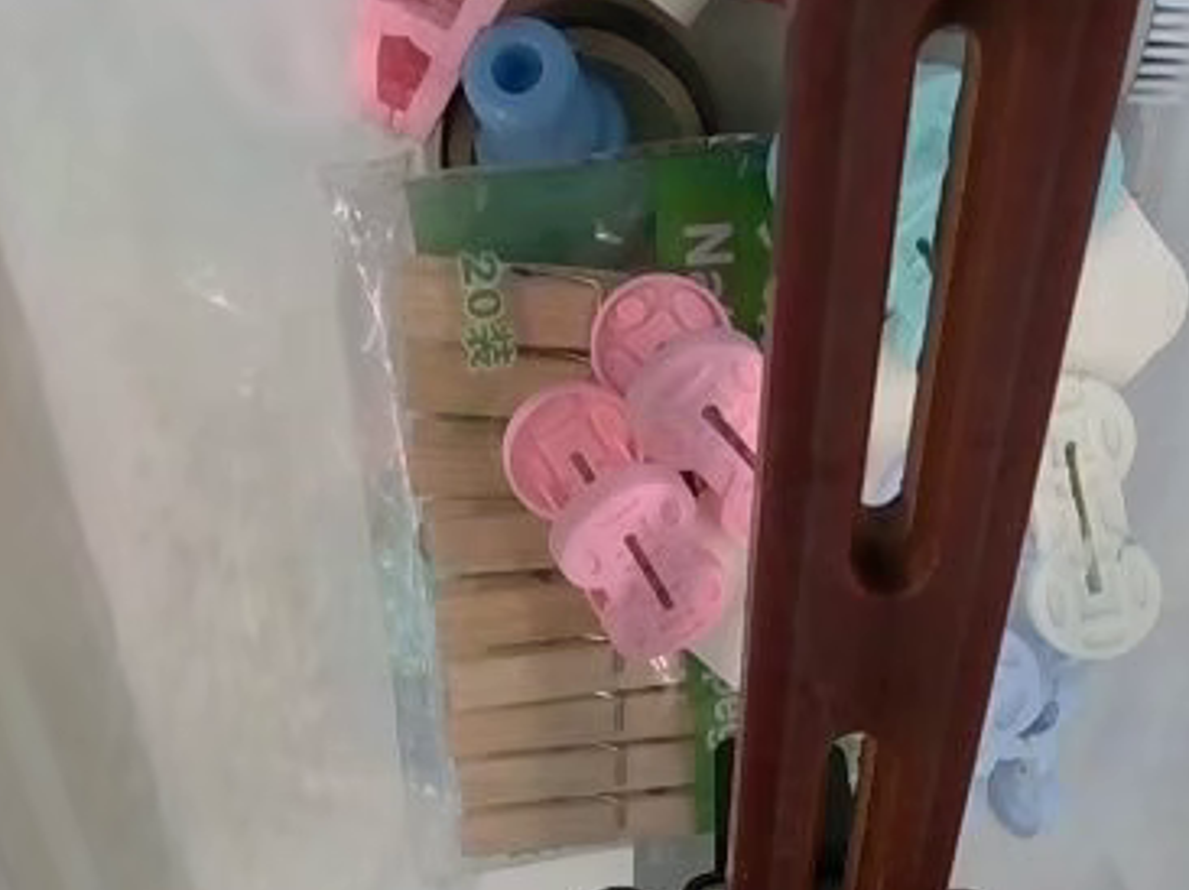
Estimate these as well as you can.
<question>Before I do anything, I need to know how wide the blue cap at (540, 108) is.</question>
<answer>0.8 inches</answer>
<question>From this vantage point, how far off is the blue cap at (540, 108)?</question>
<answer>8.2 inches</answer>
